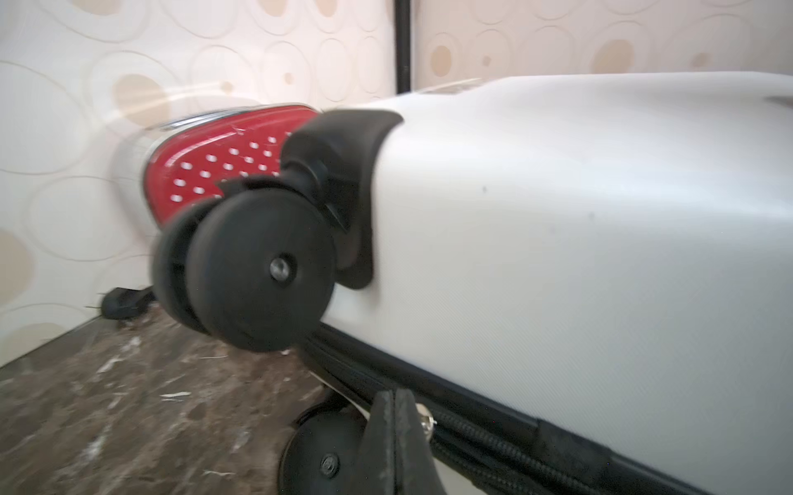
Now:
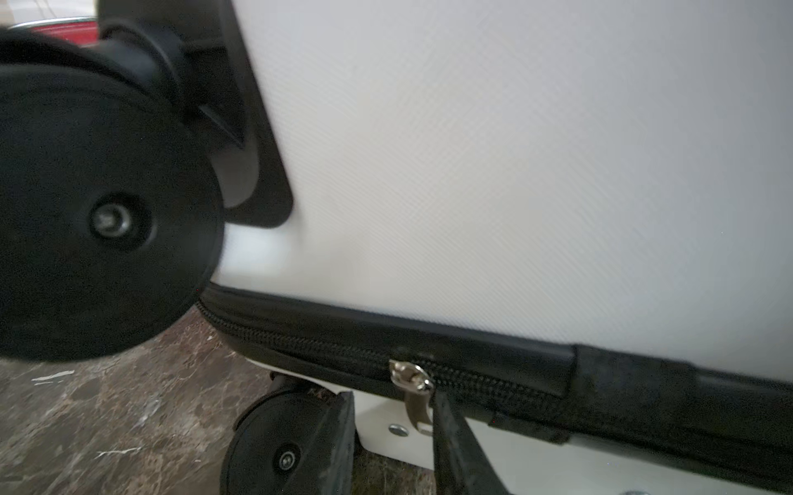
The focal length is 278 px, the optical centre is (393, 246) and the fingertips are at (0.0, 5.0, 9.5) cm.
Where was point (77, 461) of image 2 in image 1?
[191, 475]
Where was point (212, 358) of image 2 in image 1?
[288, 400]
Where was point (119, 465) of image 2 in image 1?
[219, 485]
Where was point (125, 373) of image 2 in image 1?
[224, 402]
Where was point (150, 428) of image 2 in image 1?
[241, 457]
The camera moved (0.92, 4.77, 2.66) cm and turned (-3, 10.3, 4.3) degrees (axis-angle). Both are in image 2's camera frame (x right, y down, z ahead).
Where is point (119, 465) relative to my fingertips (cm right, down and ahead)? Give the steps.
In image 1: (219, 485)
Lens distortion: small
With the camera's turn undone = (219, 485) rotated by (3, -10.3, -4.3) degrees = (172, 505)
Parallax in x = 172 - 119 = 53 px
Pixels from centre = 172 - 393 = -221 px
Depth = (focal length * move right - pixels from centre * move ahead) / parallax = (278 * 0.92 - (-221) * 2.66) / 53 = (255.76 - (-587.86)) / 53 = 843.62 / 53 = 15.9 cm
Right of the camera: about -15.7 cm
Down from the camera: about 11.8 cm
From the fingertips = (right, down, depth) - fingertips = (-15.7, 11.8, 15.9) - (0.0, 5.0, 9.5) = (-15.7, 6.8, 6.4) cm
Is that point where the fingertips would close? no
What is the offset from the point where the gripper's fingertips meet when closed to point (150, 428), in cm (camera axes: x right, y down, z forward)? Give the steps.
In image 1: (241, 457)
Lens distortion: small
With the camera's turn undone = (241, 457) rotated by (3, -10.3, -4.3) degrees = (195, 471)
Parallax in x = 195 - 150 = 45 px
Pixels from centre = 195 - 393 = -198 px
Depth = (focal length * move right - pixels from centre * move ahead) / parallax = (278 * 0.92 - (-198) * 2.66) / 45 = (255.76 - (-526.68)) / 45 = 782.44 / 45 = 17.4 cm
Right of the camera: about -15.2 cm
Down from the camera: about 10.7 cm
From the fingertips = (right, down, depth) - fingertips = (-15.2, 10.7, 17.4) - (0.0, 5.0, 9.5) = (-15.2, 5.7, 7.9) cm
Is that point where the fingertips would close? no
